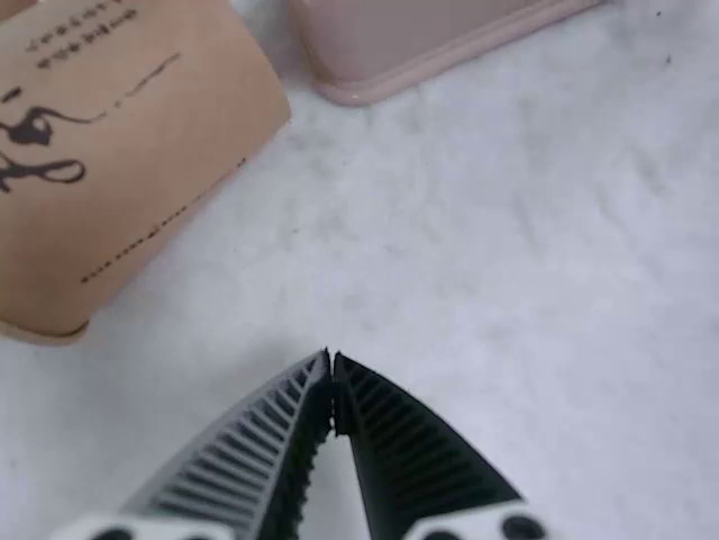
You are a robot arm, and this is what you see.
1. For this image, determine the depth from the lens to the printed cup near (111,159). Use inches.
5.7 in
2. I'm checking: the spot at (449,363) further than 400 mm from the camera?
No
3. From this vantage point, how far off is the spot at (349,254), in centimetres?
18.7 cm
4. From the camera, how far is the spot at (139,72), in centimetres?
14.0 cm
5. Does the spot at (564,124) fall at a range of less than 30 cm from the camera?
Yes
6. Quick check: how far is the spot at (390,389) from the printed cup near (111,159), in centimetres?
9.9 cm
